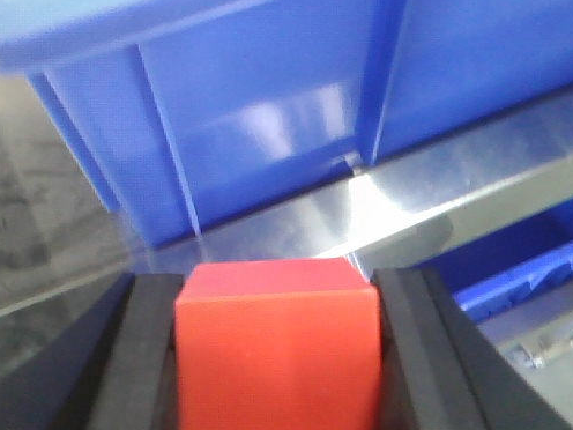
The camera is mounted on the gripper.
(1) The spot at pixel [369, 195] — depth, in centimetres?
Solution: 29.8
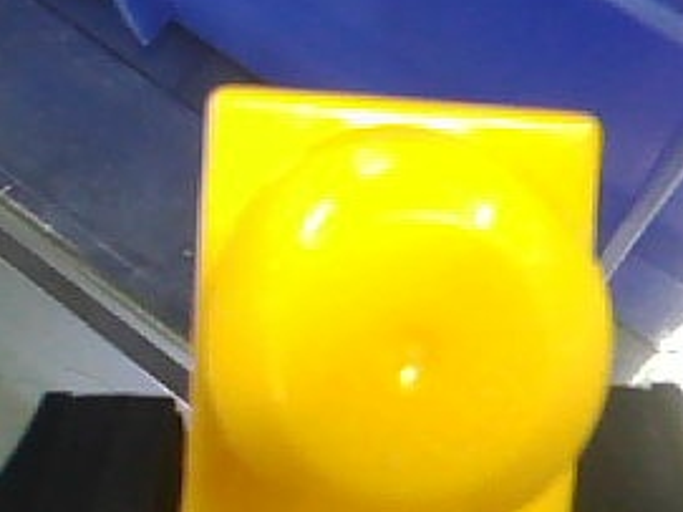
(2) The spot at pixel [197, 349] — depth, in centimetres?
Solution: 8.7
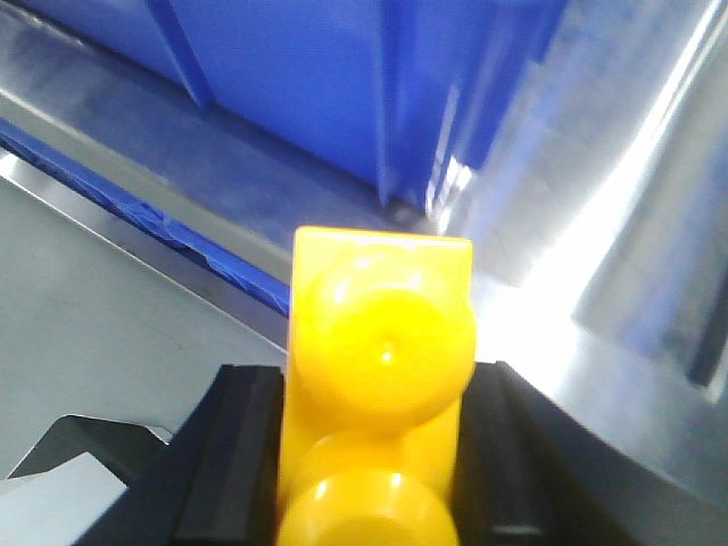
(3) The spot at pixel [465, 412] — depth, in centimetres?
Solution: 10.4
